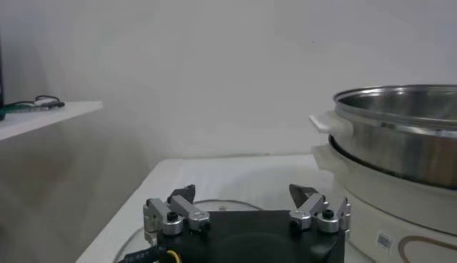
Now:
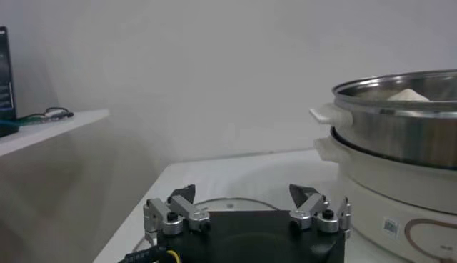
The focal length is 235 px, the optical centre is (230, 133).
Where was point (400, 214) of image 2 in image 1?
[394, 230]
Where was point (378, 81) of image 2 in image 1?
[380, 91]
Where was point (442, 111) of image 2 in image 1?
[443, 130]
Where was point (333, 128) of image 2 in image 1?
[331, 137]
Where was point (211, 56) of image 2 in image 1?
[211, 53]
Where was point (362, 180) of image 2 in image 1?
[358, 192]
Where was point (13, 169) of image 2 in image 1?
[0, 157]
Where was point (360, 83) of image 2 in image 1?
[362, 92]
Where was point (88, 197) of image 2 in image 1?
[76, 189]
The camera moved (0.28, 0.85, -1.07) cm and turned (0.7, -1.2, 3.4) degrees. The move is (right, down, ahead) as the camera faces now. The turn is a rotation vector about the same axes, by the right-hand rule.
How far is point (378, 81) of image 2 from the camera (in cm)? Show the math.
Same point in image 1: (380, 91)
Lens distortion: small
Without the rotation = (380, 91) rotated by (-0.7, 1.2, -3.4) degrees = (384, 84)
Parallax in x = 384 - 378 = 6 px, too small to triangulate
Depth ~ 44.1 cm
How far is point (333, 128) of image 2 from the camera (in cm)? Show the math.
Same point in image 1: (331, 137)
Lens distortion: small
Without the rotation = (331, 137) rotated by (-0.7, 1.2, -3.4) degrees = (337, 134)
Parallax in y = 134 - 128 = 6 px, too small to triangulate
Depth ~ 40.2 cm
